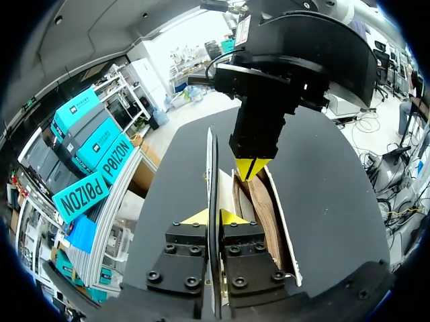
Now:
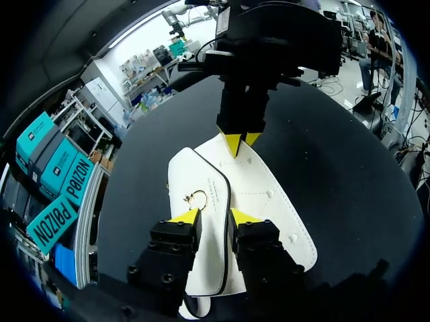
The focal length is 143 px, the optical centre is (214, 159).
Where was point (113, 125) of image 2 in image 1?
[153, 107]
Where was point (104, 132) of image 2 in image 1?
[143, 112]
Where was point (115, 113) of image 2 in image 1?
[157, 96]
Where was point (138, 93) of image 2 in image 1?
[183, 81]
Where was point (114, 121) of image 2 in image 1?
[155, 103]
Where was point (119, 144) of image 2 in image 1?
[155, 126]
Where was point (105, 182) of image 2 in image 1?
[141, 165]
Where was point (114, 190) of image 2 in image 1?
[163, 187]
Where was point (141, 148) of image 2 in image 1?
[195, 156]
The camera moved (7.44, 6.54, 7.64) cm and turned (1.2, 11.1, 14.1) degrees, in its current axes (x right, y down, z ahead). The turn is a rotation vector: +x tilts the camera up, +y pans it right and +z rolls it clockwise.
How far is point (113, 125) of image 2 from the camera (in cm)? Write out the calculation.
Match in image 1: (153, 107)
Lens distortion: too large to triangulate
Depth ≈ 295.4 cm
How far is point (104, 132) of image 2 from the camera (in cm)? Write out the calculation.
Match in image 1: (143, 112)
Lens distortion: too large to triangulate
Depth ≈ 274.0 cm
